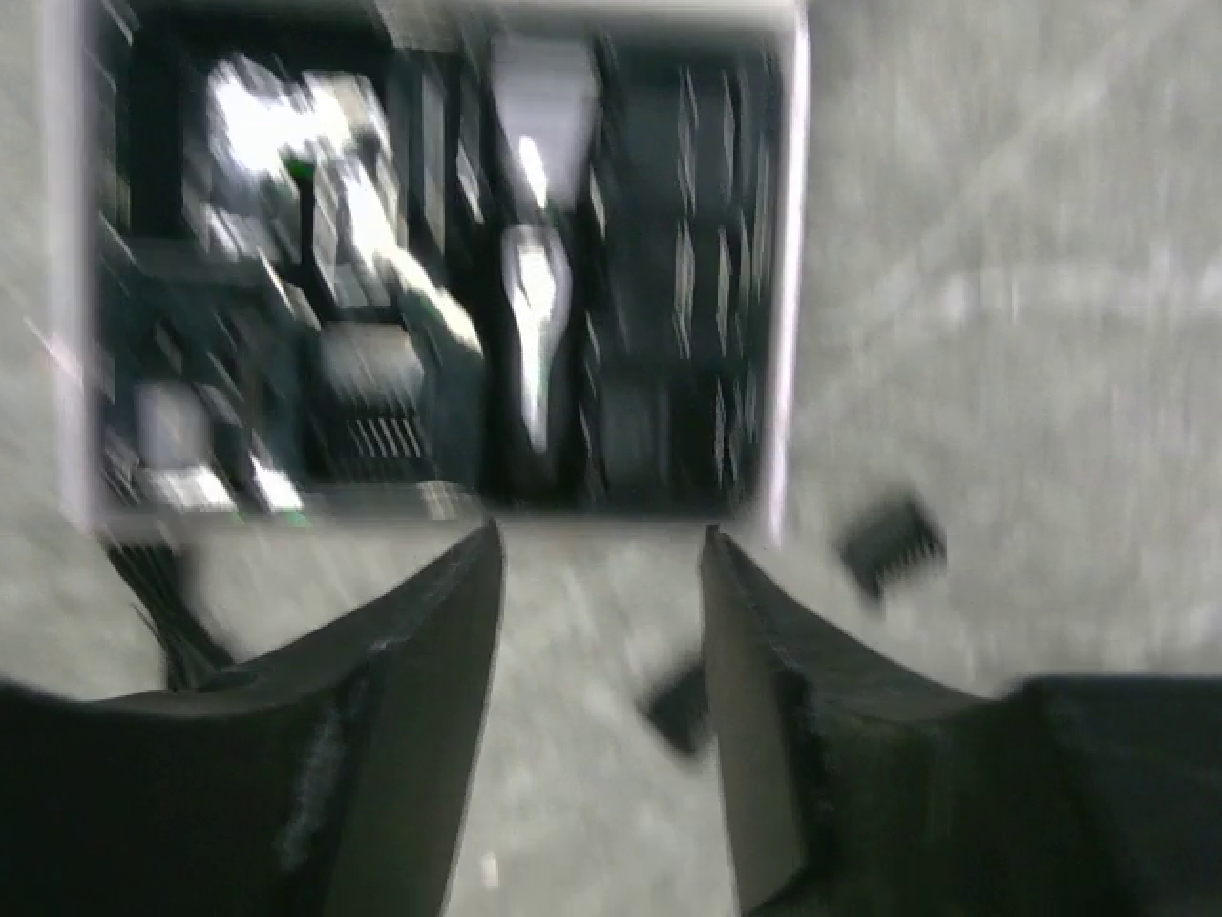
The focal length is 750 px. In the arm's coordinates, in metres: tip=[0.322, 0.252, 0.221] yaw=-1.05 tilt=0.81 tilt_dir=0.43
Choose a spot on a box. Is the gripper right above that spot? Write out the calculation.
Box: at (417, 258)
Spot straight below the gripper: (581, 473)
Gap right in the image ~ -0.063 m
Gap up in the image ~ 0.085 m
Image right, in the arm's axes = (cos(yaw), sin(yaw)) = (cos(-1.05), sin(-1.05)) = (0.498, -0.867)
Image up, in the arm's axes = (-sin(yaw), cos(yaw)) = (0.867, 0.498)
Move = gap right * image right + gap up * image up = -0.063 * (0.498, -0.867) + 0.085 * (0.867, 0.498) = (0.042, 0.097) m
Goal = tip + move = (0.322, 0.252) + (0.042, 0.097) = (0.364, 0.349) m
Distance to move = sqrt(0.042**2 + 0.097**2) = 0.106 m
Lined up (within 0.02 m)? 0.106 >= 0.02, so no
